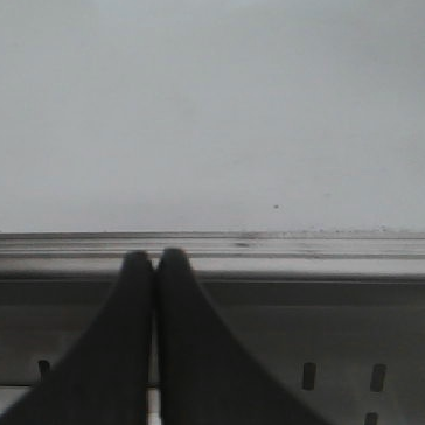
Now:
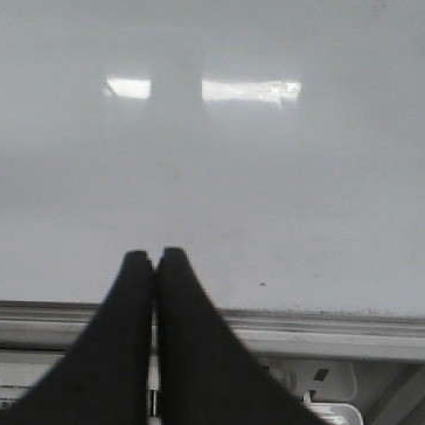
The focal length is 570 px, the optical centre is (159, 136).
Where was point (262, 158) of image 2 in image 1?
[265, 89]
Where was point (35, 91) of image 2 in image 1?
[70, 45]
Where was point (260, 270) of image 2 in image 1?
[273, 193]
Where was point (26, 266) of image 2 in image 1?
[55, 199]
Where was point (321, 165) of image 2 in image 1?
[319, 92]
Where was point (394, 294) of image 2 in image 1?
[405, 211]
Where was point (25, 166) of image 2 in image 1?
[59, 107]
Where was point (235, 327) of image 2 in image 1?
[253, 250]
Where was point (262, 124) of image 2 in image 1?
[263, 61]
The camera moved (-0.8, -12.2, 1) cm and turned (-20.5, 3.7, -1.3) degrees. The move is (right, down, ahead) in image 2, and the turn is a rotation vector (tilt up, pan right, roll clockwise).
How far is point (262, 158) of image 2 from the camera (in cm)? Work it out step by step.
Same point in image 1: (265, 89)
Lens distortion: small
Without the rotation = (265, 89) rotated by (20.5, -3.7, 1.3) degrees = (239, -128)
Parallax in y = -128 − 158 = -286 px
Pixels from centre = -128 − 136 = -264 px
Depth = (focal length × move down − pixels from centre × move ahead) / parallax = (570 × (-12.2) − (-264) × 1) / (-286) = (-6954 − (-264)) / (-286) = -6690 / (-286) = 23.4 cm
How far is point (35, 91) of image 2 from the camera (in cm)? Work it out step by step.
Same point in image 1: (70, 45)
Lens distortion: small
Without the rotation = (70, 45) rotated by (20.5, -3.7, 1.3) degrees = (21, -193)
Parallax in y = -193 − 91 = -284 px
Pixels from centre = -193 − 136 = -329 px
Depth = (focal length × move down − pixels from centre × move ahead) / parallax = (570 × (-12.2) − (-329) × 1) / (-284) = (-6954 − (-329)) / (-284) = -6625 / (-284) = 23.3 cm
